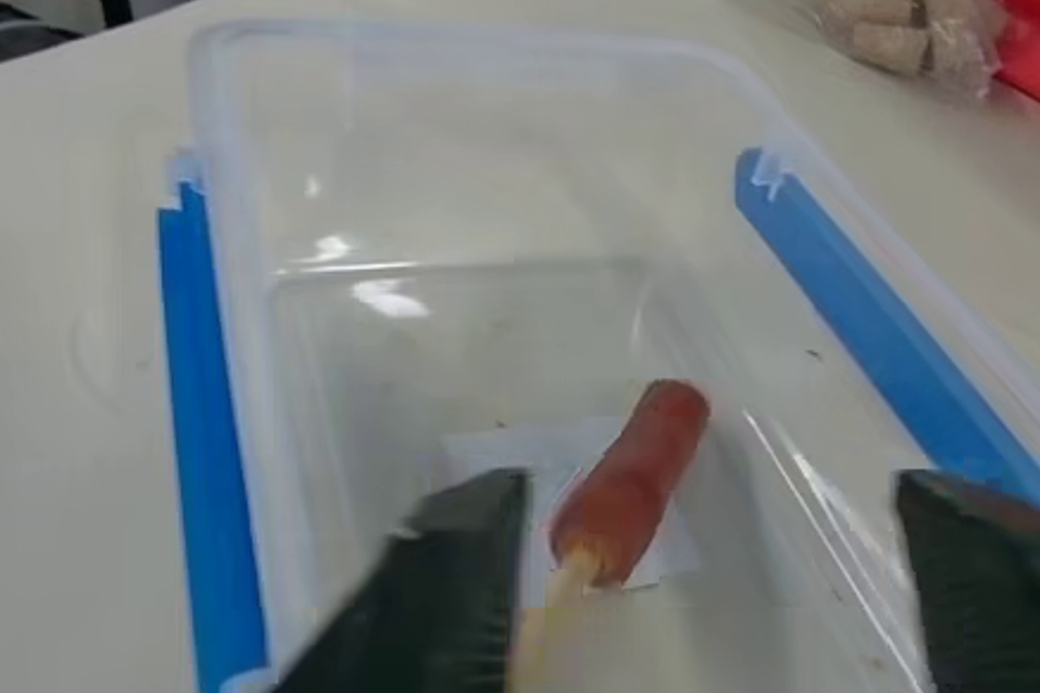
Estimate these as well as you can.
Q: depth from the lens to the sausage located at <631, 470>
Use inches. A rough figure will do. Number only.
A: 8
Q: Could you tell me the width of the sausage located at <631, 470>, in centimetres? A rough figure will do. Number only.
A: 2
